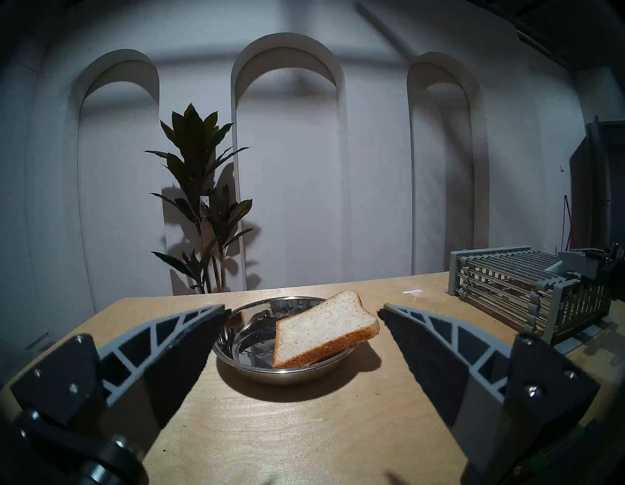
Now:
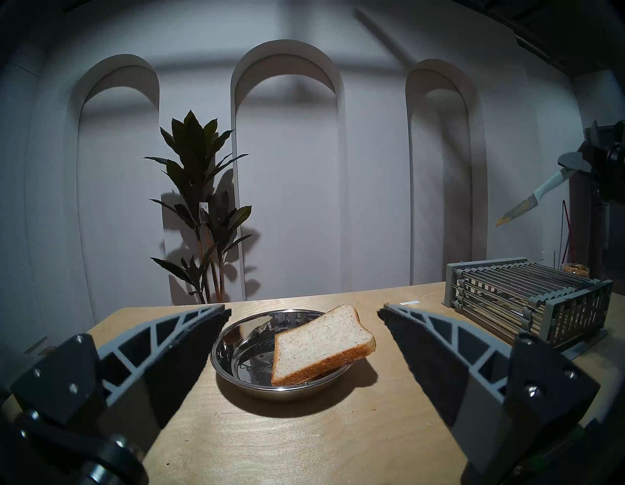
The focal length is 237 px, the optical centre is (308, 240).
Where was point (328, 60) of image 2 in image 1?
[329, 53]
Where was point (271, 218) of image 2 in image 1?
[272, 212]
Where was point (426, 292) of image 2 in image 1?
[429, 281]
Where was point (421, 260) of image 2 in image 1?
[422, 254]
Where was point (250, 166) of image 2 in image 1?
[251, 159]
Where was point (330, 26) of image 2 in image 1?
[331, 19]
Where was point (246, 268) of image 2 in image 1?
[247, 262]
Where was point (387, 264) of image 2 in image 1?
[389, 258]
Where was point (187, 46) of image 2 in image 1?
[187, 40]
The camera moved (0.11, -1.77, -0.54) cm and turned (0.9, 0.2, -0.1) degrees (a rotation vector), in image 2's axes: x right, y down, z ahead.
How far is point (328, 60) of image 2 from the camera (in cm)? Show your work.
Same point in image 1: (329, 53)
Lens distortion: too large to triangulate
Depth by eye ≈ 160.6 cm
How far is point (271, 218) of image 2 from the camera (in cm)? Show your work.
Same point in image 1: (272, 212)
Lens distortion: small
With the camera's turn undone = (272, 212) rotated by (-0.9, -0.2, 0.1) degrees = (271, 216)
Disparity in y = 216 - 218 = -2 px, too small to triangulate
Depth by eye ≈ 182.5 cm
